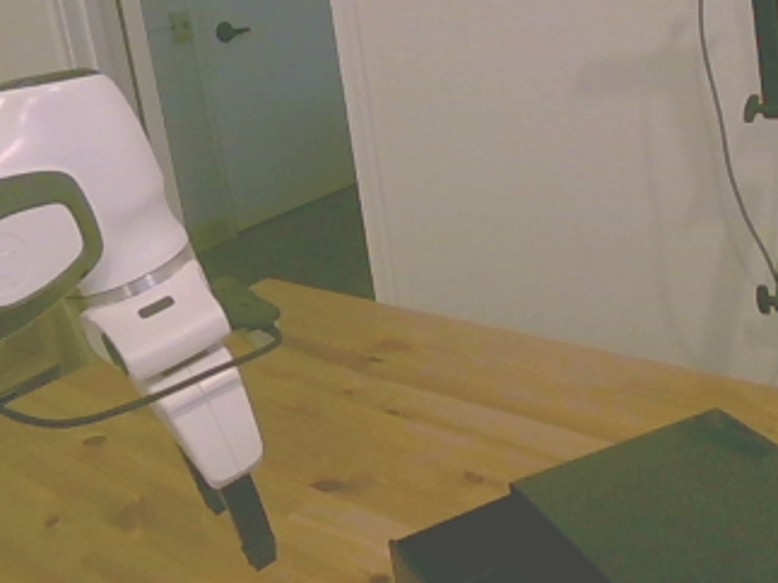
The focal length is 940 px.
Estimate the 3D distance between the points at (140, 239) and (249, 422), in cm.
12.8
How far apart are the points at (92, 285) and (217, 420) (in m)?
0.11
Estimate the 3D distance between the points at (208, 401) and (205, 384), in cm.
1.0
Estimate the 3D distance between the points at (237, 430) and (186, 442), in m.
0.03
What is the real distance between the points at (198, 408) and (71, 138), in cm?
17.2
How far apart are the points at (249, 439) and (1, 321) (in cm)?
15.6
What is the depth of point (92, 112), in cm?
55.1
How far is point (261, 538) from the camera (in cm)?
62.3
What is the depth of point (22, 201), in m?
0.50
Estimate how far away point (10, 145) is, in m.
0.52
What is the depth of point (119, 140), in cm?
56.0
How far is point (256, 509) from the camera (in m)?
0.61
